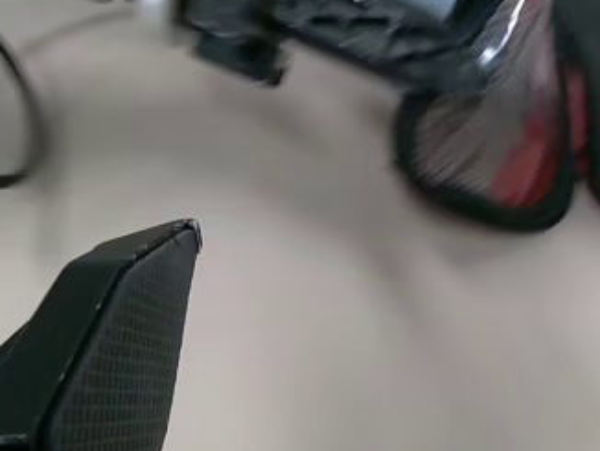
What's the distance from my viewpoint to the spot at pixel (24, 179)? I'd estimate 11.6 in.
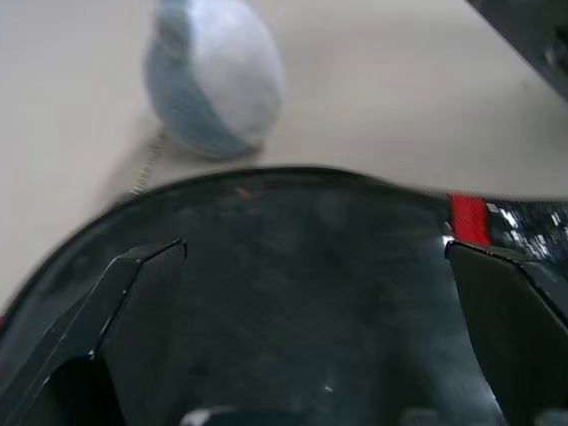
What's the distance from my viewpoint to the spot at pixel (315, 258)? I'd estimate 6.2 in.
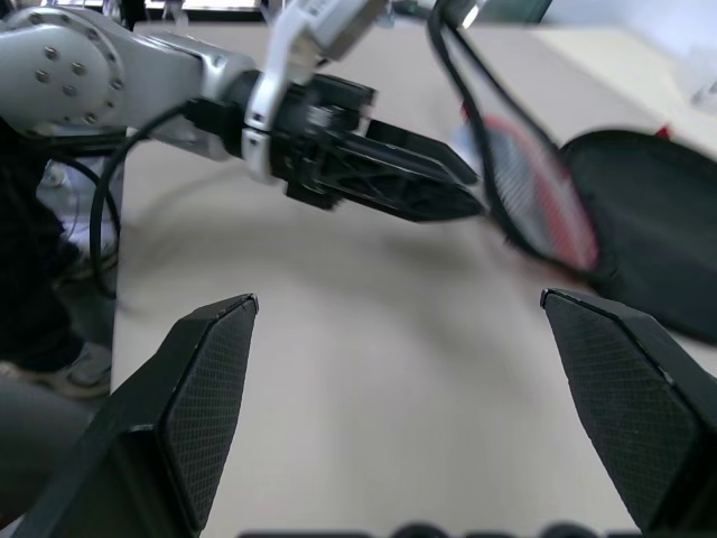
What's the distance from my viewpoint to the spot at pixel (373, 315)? I'd estimate 10.6 in.
